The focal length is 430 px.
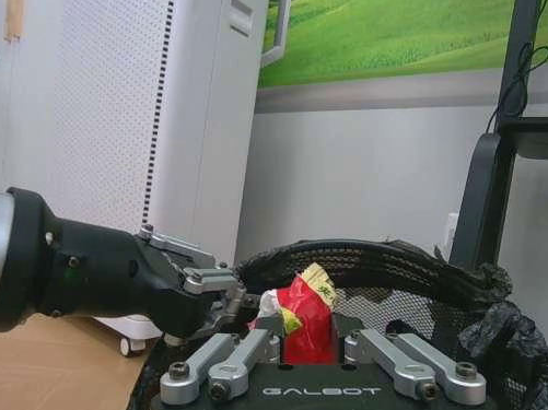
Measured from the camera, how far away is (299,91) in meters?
1.362

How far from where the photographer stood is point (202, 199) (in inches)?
41.50

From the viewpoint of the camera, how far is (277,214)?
1.390 meters

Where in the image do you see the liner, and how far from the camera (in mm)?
(510, 340), 220 mm

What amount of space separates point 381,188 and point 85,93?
2.713 feet

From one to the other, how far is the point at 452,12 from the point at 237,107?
57.8cm

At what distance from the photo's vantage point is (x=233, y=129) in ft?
3.636

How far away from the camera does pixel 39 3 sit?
1.480 metres

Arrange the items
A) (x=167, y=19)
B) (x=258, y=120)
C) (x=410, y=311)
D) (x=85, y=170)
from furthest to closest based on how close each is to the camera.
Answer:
(x=258, y=120)
(x=85, y=170)
(x=167, y=19)
(x=410, y=311)

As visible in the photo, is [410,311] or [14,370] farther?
[14,370]

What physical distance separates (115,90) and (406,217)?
79.2 cm

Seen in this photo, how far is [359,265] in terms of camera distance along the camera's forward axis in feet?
0.945

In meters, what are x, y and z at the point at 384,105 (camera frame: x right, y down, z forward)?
(0.299, -0.268, 1.160)

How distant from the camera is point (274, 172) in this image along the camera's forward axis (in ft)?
4.631

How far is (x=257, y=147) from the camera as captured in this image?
146.3cm

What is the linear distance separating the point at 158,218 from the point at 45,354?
15.70 inches

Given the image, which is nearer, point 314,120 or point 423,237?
point 423,237

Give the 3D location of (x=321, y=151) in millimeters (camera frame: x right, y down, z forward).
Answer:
(142, -159, 1291)
